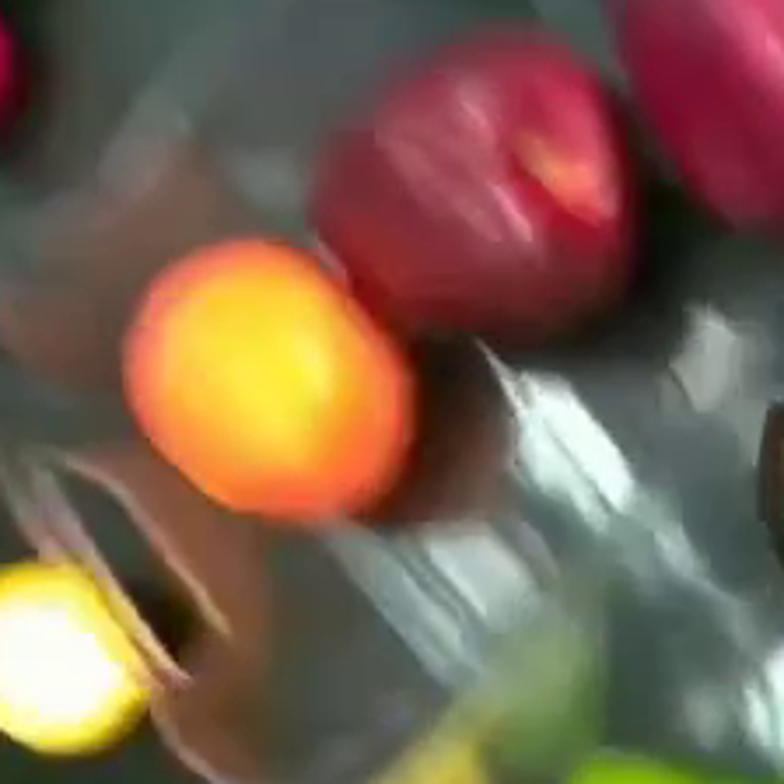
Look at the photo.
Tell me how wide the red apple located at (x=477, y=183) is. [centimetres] About 8 centimetres across.
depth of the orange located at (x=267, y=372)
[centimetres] About 29 centimetres.
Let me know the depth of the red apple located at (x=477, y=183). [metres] About 0.27 metres from the camera.
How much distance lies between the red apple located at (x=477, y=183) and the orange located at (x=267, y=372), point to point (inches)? Looks like 3 inches.
